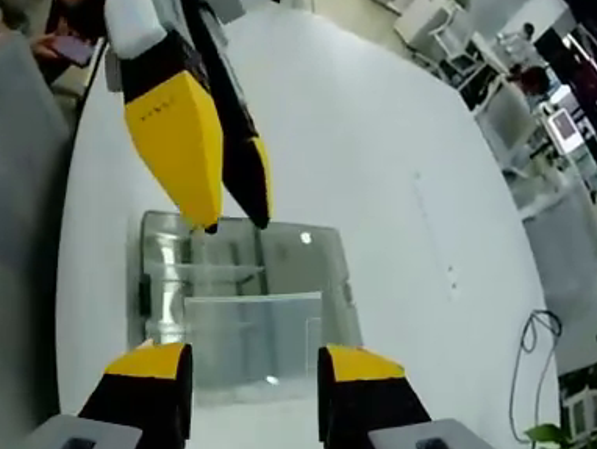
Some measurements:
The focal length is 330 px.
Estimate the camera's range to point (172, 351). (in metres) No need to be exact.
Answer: I'd estimate 0.10 metres.
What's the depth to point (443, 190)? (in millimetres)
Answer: Its depth is about 675 millimetres.
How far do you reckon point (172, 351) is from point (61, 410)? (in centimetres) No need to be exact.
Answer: Around 23 centimetres.
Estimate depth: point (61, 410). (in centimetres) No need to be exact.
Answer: Its depth is about 20 centimetres.
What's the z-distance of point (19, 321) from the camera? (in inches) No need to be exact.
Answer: Roughly 8 inches.
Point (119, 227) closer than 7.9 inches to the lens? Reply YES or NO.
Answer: NO
